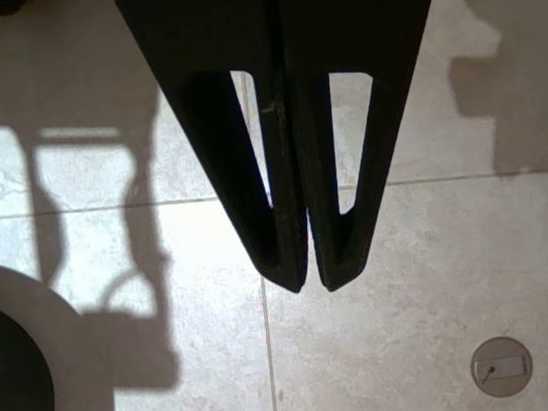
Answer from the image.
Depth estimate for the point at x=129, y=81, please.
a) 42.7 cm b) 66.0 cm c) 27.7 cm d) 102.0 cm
b) 66.0 cm

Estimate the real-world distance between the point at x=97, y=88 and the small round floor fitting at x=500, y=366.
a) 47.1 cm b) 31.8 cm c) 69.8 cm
a) 47.1 cm

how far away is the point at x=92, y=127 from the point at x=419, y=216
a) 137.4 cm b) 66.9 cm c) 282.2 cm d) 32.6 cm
d) 32.6 cm

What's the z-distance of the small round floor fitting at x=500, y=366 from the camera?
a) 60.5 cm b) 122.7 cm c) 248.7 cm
a) 60.5 cm

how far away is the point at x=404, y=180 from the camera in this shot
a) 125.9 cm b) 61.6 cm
b) 61.6 cm

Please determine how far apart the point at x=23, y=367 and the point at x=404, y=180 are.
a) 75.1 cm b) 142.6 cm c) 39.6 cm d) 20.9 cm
c) 39.6 cm

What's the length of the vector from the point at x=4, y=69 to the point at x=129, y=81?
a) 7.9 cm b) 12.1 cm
b) 12.1 cm

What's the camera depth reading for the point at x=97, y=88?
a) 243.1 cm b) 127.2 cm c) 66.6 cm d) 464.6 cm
c) 66.6 cm

